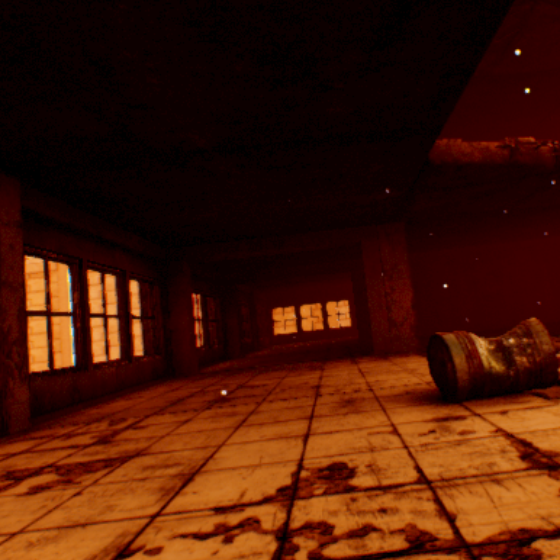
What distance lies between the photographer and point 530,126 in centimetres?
1243

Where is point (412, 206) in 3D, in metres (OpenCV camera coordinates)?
(2.47, -1.35, 8.23)

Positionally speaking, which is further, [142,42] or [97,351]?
[97,351]

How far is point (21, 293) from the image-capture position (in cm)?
521

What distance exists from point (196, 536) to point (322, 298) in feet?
75.2

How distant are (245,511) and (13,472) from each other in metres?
2.01

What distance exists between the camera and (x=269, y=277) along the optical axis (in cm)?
1477

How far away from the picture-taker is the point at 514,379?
3274 mm

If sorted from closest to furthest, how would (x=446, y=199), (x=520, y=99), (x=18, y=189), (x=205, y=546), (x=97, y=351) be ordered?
(x=205, y=546) < (x=18, y=189) < (x=446, y=199) < (x=520, y=99) < (x=97, y=351)

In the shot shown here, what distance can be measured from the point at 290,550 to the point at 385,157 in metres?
4.92

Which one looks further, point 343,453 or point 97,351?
point 97,351

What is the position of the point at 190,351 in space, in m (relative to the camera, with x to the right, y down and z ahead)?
(-1.72, 1.44, 9.74)

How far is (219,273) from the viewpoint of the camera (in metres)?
14.5

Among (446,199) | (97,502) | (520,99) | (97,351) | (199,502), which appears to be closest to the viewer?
(199,502)

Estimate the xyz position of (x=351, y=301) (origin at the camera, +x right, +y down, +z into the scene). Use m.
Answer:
(3.95, 1.09, 24.27)

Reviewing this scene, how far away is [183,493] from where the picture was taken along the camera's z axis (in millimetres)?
2193

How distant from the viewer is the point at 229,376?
833 centimetres

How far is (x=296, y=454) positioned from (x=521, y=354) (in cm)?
191

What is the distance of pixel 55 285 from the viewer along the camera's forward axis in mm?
47638

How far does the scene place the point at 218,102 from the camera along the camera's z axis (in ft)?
13.1

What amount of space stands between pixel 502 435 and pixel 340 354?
26.9 feet

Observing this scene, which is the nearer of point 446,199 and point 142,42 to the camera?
point 142,42

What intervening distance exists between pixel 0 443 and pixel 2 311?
49.8 inches
